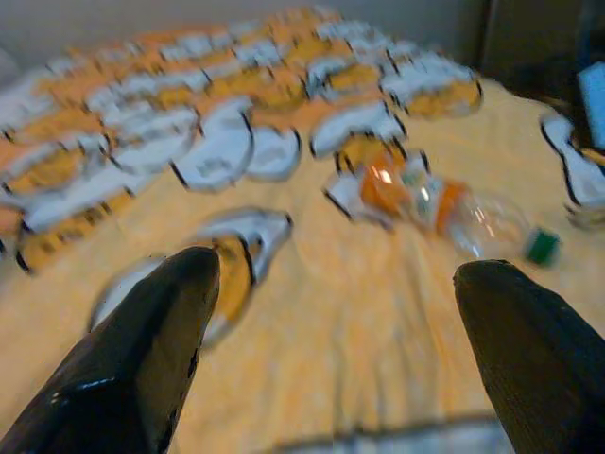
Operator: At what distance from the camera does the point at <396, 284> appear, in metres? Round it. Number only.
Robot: 0.33
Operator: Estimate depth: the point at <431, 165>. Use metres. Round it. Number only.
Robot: 0.44
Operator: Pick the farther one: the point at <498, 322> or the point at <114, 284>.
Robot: point at <114, 284>
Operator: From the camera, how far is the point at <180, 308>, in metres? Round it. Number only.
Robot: 0.08
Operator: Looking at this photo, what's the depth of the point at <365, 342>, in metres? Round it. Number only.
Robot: 0.29
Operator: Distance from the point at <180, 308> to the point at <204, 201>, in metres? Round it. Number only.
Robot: 0.39
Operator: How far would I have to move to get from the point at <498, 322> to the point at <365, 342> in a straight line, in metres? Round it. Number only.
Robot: 0.22
